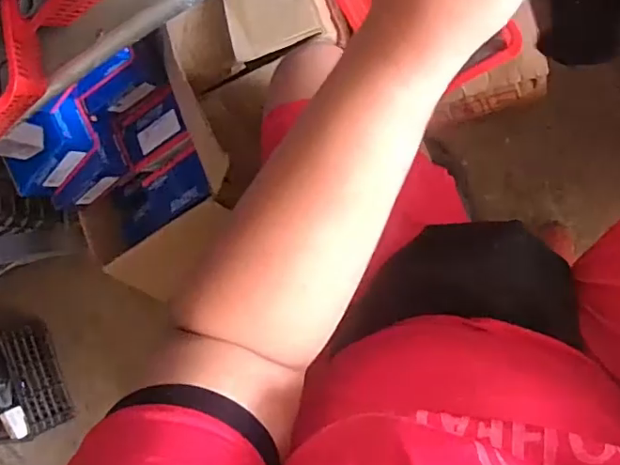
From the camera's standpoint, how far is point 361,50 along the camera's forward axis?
0.270m

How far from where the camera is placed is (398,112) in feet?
0.893

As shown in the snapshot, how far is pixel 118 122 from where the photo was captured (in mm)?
987

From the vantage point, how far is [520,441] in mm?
275

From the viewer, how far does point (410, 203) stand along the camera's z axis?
569 mm

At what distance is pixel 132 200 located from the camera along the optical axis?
1124 millimetres

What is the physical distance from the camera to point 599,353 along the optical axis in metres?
0.383

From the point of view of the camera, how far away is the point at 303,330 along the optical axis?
13.77 inches
